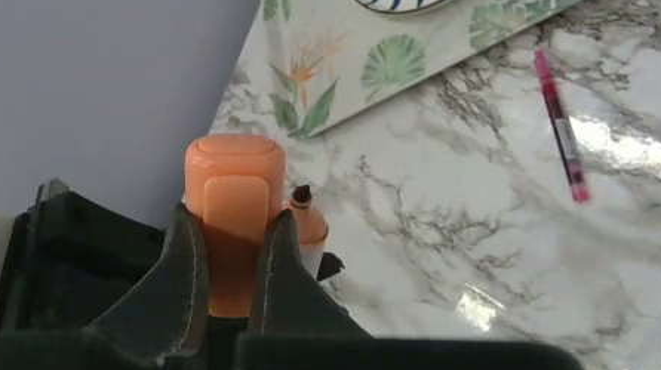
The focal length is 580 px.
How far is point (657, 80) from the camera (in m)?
0.371
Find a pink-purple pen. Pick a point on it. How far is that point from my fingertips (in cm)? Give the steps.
Where the fingertips would meet: at (243, 231), depth ≈ 14.9 cm
Pink-purple pen: at (555, 110), depth ≈ 40.8 cm
Ahead = object depth − fingertip depth = 40.8 − 14.9 = 25.9 cm
Right of the fingertips ≈ 20.9 cm
Down from the fingertips ≈ -5.1 cm
Distance = √(ahead² + right² + down²) = √(25.9² + 20.9² + (-5.1)²) = 33.7 cm
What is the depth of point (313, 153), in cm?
59.1
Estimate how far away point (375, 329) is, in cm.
49.7
